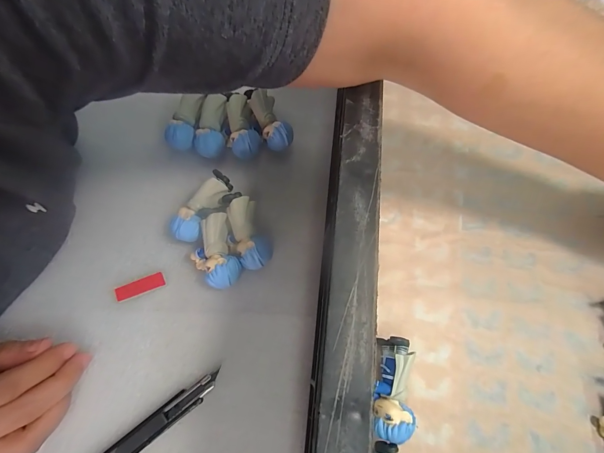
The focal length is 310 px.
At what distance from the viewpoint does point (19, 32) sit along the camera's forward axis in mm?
100

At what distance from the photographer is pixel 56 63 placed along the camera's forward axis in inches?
4.59

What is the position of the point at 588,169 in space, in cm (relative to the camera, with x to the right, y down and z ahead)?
(17.8, -3.5, 19.5)

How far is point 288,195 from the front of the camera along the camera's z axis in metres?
0.29

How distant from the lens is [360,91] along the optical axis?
0.554 feet

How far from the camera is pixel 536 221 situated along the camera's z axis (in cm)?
28.1

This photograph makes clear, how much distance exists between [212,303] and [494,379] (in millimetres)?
221

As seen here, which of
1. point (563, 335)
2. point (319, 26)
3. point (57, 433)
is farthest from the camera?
point (563, 335)

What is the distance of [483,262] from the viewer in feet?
0.87

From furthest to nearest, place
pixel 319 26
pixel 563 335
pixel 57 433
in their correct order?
pixel 563 335
pixel 57 433
pixel 319 26

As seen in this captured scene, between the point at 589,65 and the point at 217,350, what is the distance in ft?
0.89

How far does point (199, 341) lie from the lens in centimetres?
24.2

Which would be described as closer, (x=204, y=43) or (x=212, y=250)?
(x=204, y=43)

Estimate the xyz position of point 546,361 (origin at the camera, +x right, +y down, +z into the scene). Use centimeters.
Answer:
(18.6, 10.2, 23.8)

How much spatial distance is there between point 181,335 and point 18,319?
126 millimetres

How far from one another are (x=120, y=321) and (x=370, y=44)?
0.835 feet

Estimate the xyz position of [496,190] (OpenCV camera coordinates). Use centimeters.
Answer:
(18.0, -3.3, 29.0)

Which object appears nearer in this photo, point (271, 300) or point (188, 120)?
point (271, 300)

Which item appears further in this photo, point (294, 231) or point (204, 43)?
point (294, 231)

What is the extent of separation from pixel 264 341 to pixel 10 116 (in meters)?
0.20

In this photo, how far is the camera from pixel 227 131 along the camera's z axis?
0.29m

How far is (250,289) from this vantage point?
0.840ft

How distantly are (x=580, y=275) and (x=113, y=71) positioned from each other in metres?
0.36
